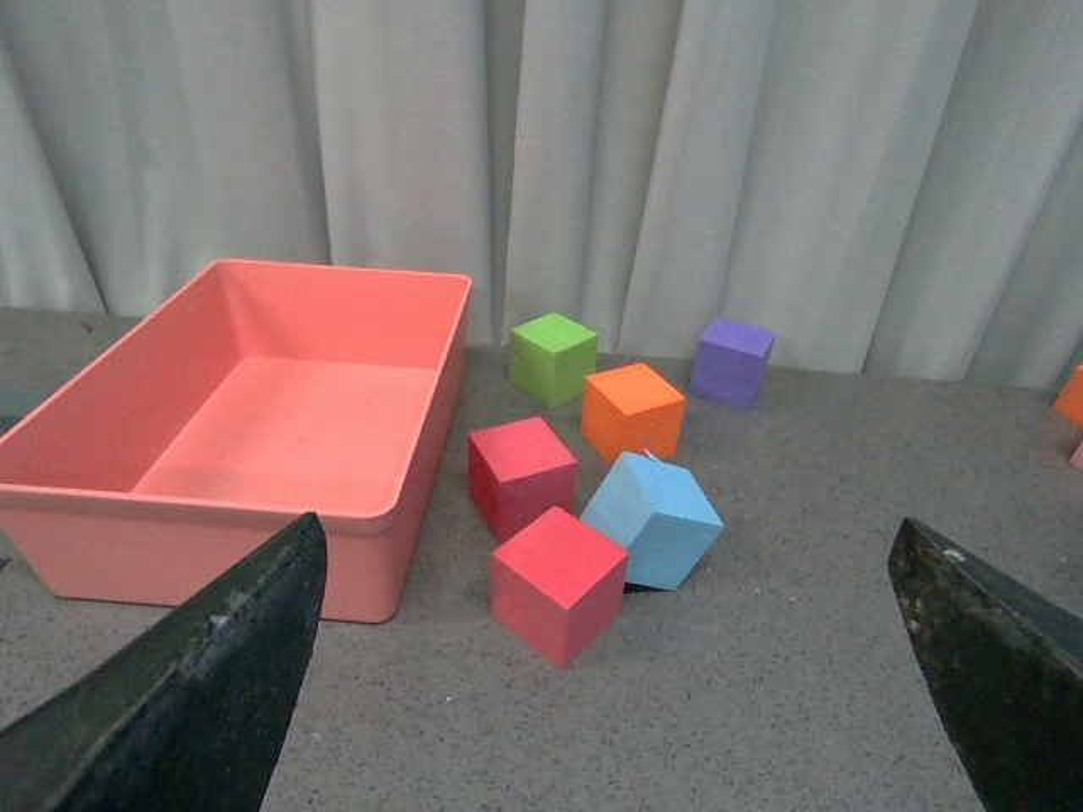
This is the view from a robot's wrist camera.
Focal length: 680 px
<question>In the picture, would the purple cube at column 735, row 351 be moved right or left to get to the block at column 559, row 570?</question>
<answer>left</answer>
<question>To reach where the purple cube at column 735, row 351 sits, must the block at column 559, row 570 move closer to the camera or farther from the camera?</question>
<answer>farther</answer>
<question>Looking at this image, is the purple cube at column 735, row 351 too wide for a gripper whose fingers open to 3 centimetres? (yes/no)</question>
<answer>yes</answer>
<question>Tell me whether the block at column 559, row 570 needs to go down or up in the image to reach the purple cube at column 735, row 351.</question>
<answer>up</answer>
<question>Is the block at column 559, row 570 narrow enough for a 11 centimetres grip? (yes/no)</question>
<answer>yes</answer>
